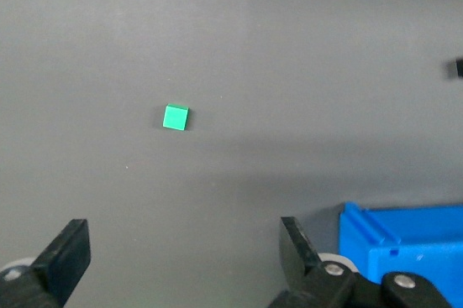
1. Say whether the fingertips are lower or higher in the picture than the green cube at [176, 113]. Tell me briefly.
In the picture, the fingertips appear lower than the green cube at [176, 113].
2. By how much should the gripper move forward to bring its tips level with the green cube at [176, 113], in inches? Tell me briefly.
Estimated 15.7 in.
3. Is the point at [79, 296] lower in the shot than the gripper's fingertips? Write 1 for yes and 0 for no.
1.
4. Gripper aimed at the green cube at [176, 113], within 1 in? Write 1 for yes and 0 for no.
0
